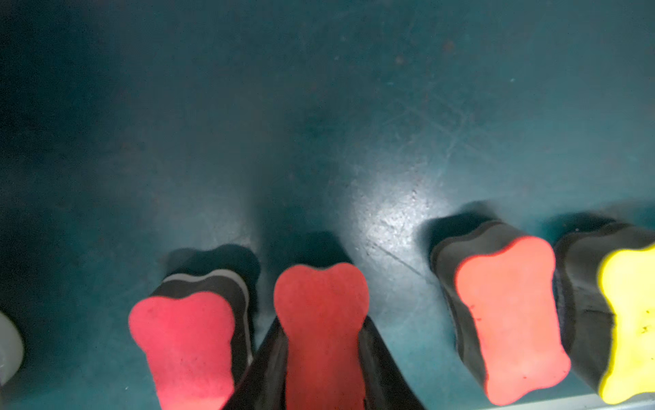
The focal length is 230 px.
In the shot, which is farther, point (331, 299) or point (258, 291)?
point (258, 291)

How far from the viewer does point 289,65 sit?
81 millimetres

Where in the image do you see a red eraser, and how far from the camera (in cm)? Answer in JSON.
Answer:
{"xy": [321, 298], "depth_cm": 7.9}

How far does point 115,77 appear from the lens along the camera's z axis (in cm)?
8.0

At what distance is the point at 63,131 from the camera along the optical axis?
8.4 centimetres

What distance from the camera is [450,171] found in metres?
0.093

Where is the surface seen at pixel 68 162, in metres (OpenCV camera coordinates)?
(-0.097, -0.013, 0.086)

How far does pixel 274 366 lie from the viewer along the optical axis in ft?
0.223

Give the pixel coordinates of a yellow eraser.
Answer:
(631, 327)

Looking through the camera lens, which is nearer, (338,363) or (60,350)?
(338,363)

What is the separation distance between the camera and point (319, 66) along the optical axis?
0.082m

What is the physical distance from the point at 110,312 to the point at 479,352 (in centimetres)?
16.0

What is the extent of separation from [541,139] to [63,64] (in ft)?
0.585

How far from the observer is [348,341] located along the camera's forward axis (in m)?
0.077

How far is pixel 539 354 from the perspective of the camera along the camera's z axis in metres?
0.093

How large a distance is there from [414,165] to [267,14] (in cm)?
7.3

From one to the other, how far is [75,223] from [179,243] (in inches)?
1.61

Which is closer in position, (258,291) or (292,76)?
(292,76)

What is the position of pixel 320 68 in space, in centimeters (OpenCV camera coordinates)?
(-0.1, -4.3, 8.2)
